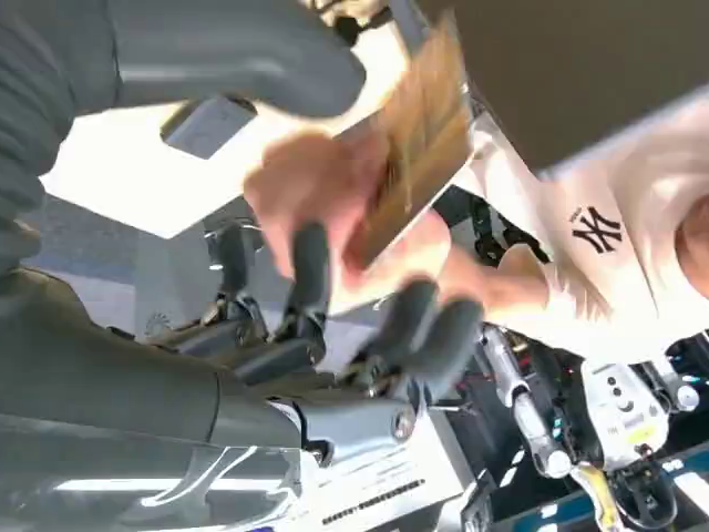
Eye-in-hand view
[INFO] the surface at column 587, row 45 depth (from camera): 0.19 m
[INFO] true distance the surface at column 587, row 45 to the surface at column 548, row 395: 1.85 m
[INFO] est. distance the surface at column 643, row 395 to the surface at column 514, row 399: 0.45 m
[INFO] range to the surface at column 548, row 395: 1.82 m
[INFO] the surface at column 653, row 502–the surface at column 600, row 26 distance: 2.06 m
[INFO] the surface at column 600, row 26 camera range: 0.19 m
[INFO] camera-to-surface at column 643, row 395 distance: 1.70 m
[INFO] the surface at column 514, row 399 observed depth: 1.79 m
